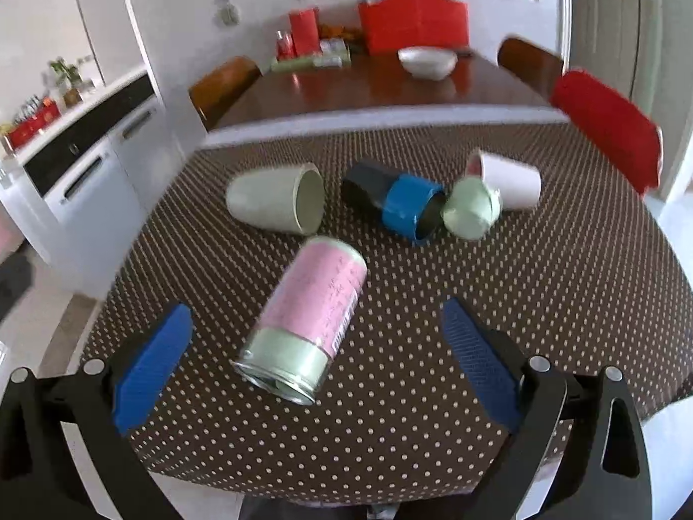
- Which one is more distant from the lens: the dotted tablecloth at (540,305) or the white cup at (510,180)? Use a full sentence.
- Between the dotted tablecloth at (540,305) and the white cup at (510,180), the object deeper in the scene is the white cup.
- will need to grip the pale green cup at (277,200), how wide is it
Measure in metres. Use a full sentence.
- The width across the pale green cup at (277,200) works out to 0.078 metres.
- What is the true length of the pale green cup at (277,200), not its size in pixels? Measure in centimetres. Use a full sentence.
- In the real world, the longest dimension of the pale green cup at (277,200) is about 12.8 centimetres.
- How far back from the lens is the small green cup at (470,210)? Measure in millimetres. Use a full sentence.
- The camera sees the small green cup at (470,210) at a depth of 304 millimetres.
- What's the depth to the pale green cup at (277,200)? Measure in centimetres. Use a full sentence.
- The pale green cup at (277,200) sits 34.3 centimetres from the camera.
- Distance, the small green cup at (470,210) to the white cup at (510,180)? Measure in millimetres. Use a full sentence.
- The distance from the small green cup at (470,210) to the white cup at (510,180) is 72 millimetres.
